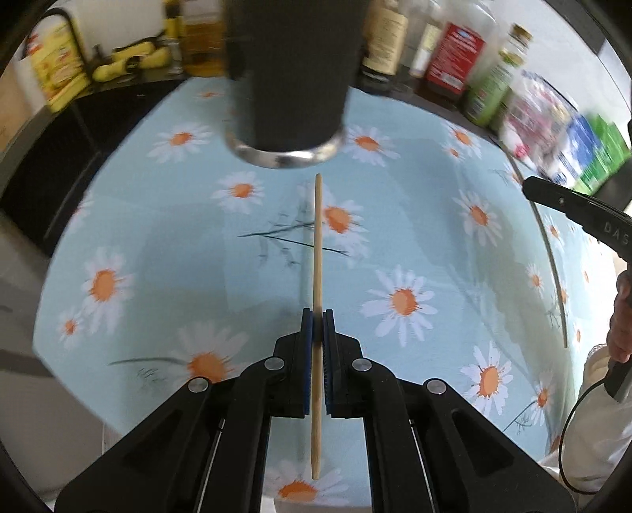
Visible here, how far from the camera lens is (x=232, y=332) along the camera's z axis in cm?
13.5

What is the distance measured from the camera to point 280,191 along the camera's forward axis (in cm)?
18.0

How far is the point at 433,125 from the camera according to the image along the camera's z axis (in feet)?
0.836

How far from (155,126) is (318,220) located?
0.222 metres

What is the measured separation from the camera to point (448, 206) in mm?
199

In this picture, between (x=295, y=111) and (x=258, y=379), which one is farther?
(x=295, y=111)

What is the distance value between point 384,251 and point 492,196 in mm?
176

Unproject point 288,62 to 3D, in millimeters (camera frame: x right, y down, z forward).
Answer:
(-16, -118, 112)

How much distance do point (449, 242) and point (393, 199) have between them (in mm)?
61

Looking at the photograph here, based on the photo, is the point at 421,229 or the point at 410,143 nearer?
the point at 421,229

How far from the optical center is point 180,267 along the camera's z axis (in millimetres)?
146

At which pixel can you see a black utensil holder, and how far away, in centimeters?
(292, 79), 12.5 centimeters

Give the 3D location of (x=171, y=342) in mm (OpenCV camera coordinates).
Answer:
(-90, 54, 126)

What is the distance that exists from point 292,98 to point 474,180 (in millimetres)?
214

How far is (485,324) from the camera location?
156mm

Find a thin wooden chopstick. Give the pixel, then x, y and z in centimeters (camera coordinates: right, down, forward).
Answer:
(317,245), at (0.1, -0.7, 15.6)

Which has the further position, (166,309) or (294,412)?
(166,309)

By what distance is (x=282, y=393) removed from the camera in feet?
0.227

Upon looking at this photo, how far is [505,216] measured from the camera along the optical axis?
0.690ft
